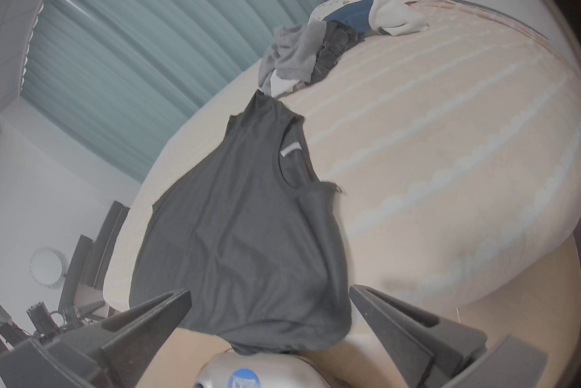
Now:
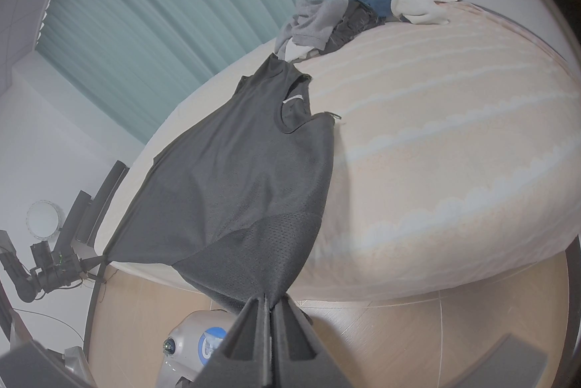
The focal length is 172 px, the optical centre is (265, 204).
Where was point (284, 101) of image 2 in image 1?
[281, 152]
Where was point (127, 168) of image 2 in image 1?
[125, 208]
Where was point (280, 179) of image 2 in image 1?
[297, 254]
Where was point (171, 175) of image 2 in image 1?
[176, 231]
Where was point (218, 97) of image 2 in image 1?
[209, 138]
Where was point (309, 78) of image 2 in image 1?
[302, 118]
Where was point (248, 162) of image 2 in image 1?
[258, 228]
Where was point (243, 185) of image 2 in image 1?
[259, 256]
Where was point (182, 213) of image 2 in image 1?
[198, 279]
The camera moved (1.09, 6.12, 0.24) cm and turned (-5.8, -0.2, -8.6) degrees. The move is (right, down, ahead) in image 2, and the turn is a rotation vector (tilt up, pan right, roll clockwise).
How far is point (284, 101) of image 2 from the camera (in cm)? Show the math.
Same point in image 1: (281, 152)
Lens distortion: too large to triangulate
Estimated depth ≈ 24.6 cm
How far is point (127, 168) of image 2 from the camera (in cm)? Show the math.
Same point in image 1: (125, 208)
Lens distortion: too large to triangulate
Estimated depth ≈ 200.0 cm
